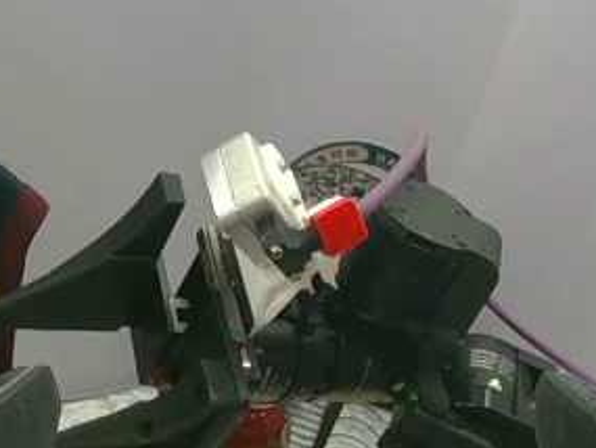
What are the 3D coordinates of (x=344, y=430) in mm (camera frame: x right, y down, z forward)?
(59, 264, 1034)

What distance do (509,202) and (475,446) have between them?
0.734 m

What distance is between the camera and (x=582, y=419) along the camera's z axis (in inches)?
4.90

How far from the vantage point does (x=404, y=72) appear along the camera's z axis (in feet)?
3.348

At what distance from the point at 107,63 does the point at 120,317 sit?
1.464 feet

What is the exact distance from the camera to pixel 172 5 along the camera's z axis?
0.814m

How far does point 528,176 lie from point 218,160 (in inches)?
31.04

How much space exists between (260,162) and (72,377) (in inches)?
28.34

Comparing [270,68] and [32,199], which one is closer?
[32,199]

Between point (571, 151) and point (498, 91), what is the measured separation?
0.143 meters

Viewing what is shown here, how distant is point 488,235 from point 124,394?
71.6 centimetres

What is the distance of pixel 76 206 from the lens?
87.1 centimetres

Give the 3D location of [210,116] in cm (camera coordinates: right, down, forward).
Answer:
(-9.5, -11.5, 90.4)

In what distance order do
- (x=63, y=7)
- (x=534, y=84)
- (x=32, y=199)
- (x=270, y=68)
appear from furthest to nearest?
(x=534, y=84) → (x=270, y=68) → (x=63, y=7) → (x=32, y=199)

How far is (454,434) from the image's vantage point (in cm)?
38.9

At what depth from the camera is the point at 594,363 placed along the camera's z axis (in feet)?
3.232

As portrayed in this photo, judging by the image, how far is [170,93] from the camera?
0.864m

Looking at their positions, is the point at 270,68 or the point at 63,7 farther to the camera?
the point at 270,68

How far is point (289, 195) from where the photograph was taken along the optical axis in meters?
0.328

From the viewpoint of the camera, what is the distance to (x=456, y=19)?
1016mm

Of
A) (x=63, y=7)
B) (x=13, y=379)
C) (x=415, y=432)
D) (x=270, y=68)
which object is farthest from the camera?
(x=270, y=68)

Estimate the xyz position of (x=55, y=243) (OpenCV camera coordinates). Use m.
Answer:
(-0.261, 0.022, 0.885)

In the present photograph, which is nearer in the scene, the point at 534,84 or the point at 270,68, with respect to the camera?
the point at 270,68
